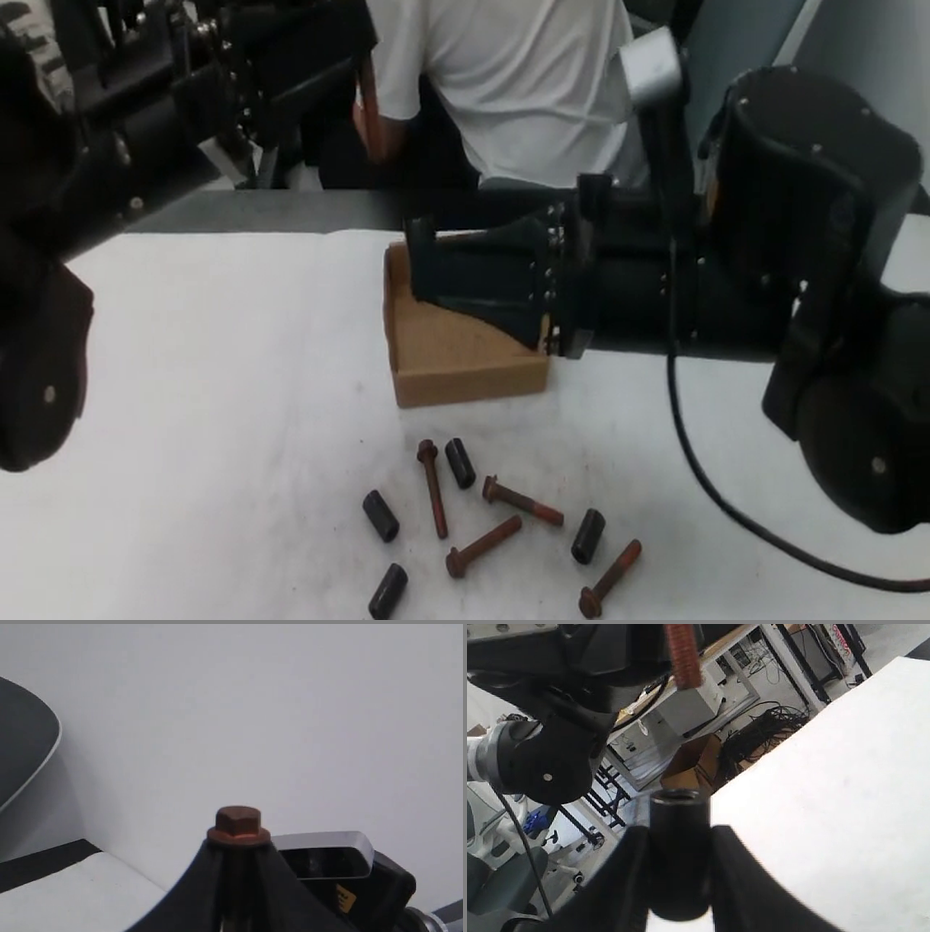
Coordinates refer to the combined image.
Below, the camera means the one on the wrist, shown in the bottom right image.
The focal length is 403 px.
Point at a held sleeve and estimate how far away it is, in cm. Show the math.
Location: (679, 860)
Edge pixels: (680, 788), (680, 921)
Size in the image = 921 - 788 = 133 px
Physical size ≈ 3.4 cm
Depth = focal length * physical size / size in the image = 403 * 3.4 / 133 = 10.3 cm
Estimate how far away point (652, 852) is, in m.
0.108
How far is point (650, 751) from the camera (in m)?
3.484
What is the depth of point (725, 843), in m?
0.102
